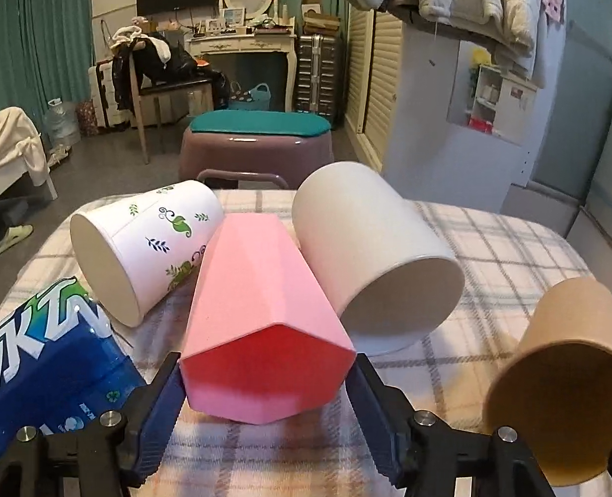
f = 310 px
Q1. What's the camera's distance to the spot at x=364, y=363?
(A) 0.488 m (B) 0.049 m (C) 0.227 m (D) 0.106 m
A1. D

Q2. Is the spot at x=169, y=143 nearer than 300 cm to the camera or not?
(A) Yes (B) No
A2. A

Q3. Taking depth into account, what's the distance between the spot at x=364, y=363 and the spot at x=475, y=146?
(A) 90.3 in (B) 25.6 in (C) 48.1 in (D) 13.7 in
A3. C

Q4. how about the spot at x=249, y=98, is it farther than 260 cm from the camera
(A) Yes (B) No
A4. B

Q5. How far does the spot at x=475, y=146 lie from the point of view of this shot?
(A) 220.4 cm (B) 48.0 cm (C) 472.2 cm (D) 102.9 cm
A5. D

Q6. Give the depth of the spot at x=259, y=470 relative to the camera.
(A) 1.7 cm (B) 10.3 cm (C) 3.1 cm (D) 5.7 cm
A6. B

